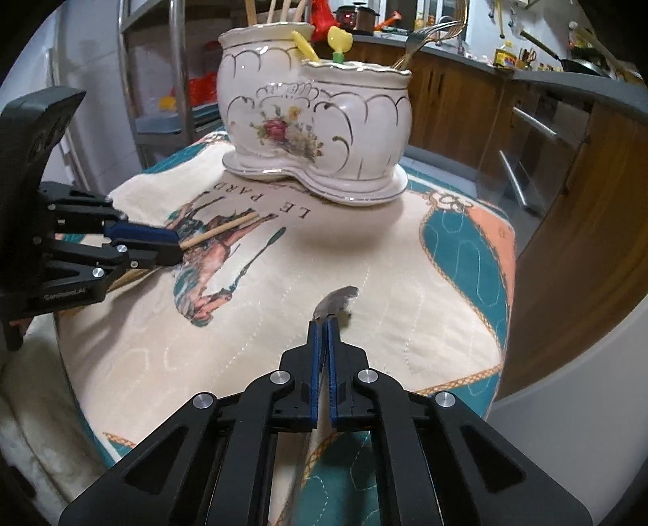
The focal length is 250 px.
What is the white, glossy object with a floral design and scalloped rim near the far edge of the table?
A ceramic utensil holder
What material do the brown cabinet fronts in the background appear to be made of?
Wood or wood-look laminate
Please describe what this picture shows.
Two black robotic grippers work over a table covered with a cream and teal patterned cloth, one holding a light-coloured stick and the other a metal utensil, with a white floral utensil holder and a kitchen behind them.
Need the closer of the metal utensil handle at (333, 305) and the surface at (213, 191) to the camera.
the metal utensil handle at (333, 305)
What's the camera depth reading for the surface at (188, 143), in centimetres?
49.3 centimeters
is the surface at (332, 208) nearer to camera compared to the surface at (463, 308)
no
